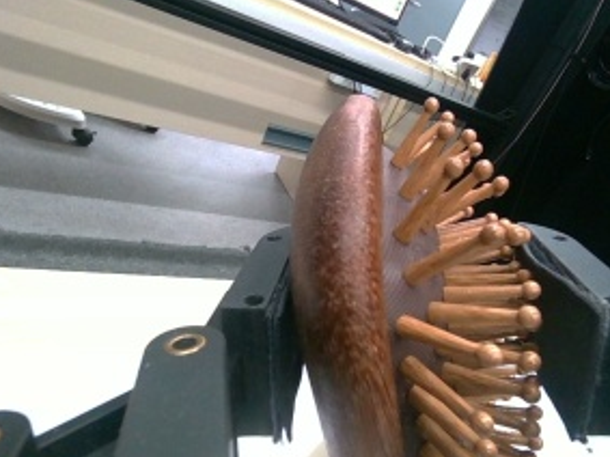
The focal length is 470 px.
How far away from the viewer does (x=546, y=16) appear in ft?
3.685

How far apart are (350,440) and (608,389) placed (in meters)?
0.044

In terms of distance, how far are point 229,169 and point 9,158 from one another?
74.5 centimetres

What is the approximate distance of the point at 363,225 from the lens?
0.236ft

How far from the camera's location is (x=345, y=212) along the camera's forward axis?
73 millimetres

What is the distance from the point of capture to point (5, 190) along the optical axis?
4.501 feet

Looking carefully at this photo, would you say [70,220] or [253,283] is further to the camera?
[70,220]

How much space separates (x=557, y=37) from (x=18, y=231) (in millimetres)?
1464

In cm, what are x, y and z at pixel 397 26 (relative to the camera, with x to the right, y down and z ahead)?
(32.4, -70.1, 160.2)

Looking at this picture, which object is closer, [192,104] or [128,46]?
[128,46]

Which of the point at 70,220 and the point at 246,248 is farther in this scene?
the point at 246,248

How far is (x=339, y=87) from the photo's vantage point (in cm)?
136.7

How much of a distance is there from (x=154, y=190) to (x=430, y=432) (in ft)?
5.423

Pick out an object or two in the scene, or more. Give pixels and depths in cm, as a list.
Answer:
- wooden hairbrush (358, 300): 6.7 cm

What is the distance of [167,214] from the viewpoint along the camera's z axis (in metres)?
1.551

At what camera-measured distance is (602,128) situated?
48.15 inches

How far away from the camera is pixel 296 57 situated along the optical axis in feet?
3.188

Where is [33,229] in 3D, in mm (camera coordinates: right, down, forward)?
(-688, 3, 1286)
